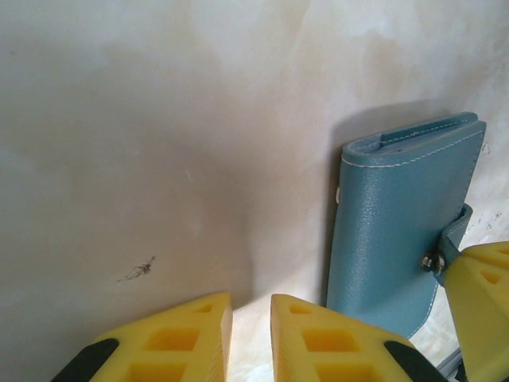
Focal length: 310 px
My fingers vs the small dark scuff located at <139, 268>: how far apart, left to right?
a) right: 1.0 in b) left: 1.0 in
b)
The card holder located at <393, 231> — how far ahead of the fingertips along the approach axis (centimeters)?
2.1 cm
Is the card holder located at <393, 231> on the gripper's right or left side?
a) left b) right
b)
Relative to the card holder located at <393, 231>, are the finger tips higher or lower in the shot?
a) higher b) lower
b)
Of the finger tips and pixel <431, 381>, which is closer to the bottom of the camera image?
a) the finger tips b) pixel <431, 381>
b)
